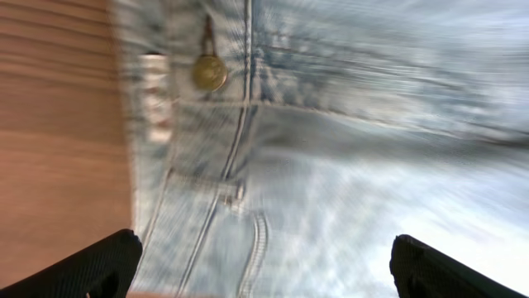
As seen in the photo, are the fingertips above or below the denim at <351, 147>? below
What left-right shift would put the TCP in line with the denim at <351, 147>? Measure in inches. 2.2 in to the right
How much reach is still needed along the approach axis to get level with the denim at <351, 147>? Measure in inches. about 3.5 in
